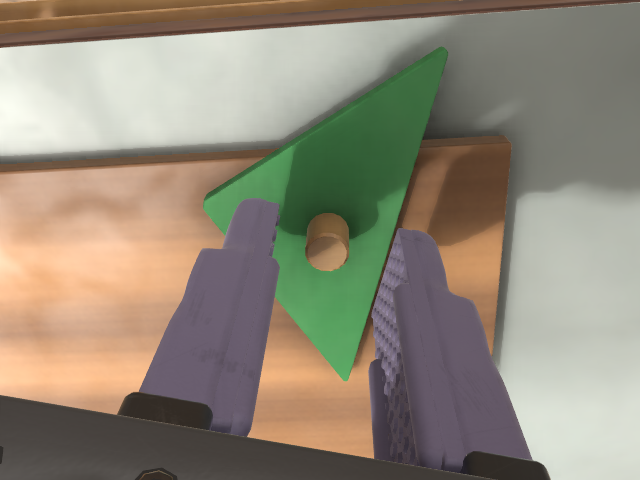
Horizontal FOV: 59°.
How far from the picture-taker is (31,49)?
0.161 m

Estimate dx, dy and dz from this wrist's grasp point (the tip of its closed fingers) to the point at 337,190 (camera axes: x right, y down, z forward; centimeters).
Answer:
(0.3, -2.0, 1.0)

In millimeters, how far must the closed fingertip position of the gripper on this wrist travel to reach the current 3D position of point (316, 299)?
31

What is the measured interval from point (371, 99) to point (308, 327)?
0.254 ft

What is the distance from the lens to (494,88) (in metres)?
0.162

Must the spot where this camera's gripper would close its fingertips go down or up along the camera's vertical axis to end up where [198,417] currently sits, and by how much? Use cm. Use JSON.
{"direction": "down", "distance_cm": 1.9}

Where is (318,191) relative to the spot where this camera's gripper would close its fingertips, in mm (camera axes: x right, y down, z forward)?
(-3, -19, 10)

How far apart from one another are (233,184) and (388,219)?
0.046 metres

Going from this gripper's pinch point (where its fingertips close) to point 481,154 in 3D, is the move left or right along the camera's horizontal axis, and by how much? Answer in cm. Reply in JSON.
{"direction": "right", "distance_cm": 4.4}

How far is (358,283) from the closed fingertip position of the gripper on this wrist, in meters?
0.028

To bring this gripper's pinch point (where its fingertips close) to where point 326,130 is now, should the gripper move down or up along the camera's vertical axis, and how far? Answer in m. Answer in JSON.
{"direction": "up", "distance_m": 0.035}

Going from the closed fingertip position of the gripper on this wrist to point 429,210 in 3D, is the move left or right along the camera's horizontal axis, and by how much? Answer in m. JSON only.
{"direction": "right", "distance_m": 0.031}

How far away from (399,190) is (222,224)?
0.175ft

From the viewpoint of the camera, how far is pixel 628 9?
15.1 centimetres

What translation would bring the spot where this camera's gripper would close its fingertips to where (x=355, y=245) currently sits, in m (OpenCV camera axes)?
(0.009, -0.004, 0.018)

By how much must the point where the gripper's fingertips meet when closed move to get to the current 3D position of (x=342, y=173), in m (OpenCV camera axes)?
(0.004, -0.024, 0.007)

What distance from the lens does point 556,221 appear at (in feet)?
0.593

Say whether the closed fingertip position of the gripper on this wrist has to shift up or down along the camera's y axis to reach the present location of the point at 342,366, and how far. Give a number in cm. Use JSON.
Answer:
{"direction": "down", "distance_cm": 3.8}

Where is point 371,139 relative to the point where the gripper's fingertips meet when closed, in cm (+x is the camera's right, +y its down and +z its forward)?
(1.2, -3.3, 0.2)

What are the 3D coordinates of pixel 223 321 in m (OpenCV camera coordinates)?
(-0.017, 0.014, 0.097)
